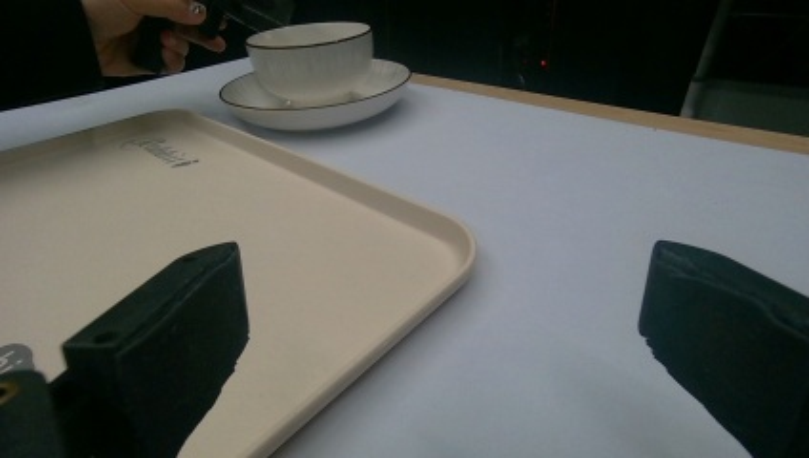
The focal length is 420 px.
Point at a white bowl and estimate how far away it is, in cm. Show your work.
Location: (310, 58)
Endpoints: (252, 62), (371, 62)
Apparent size = 371 − 252 = 119 px
Actual size ≈ 10.0 cm
Depth = focal length × actual size / apparent size = 420 × 10.0 / 119 = 35.3 cm
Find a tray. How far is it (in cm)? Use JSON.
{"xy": [159, 186], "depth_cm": 28.9}
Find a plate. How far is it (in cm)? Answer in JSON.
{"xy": [287, 119], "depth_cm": 33.2}
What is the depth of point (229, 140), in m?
0.346
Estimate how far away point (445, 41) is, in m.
1.291
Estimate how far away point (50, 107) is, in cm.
45.6
